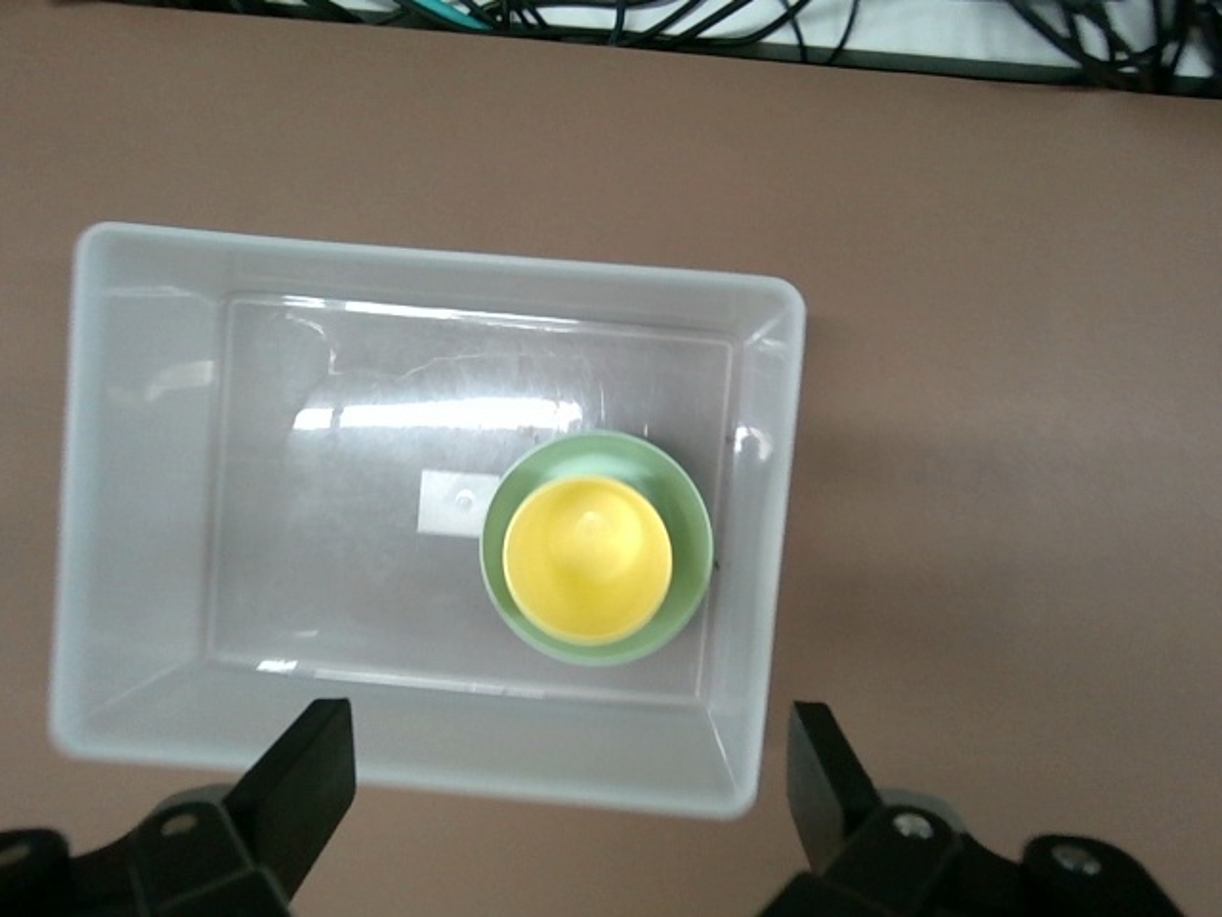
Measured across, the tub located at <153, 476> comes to 32.1 cm.
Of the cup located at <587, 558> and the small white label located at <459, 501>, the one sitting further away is the small white label.
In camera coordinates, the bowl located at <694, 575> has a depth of 37.2 cm.
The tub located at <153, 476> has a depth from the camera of 38.0 cm.
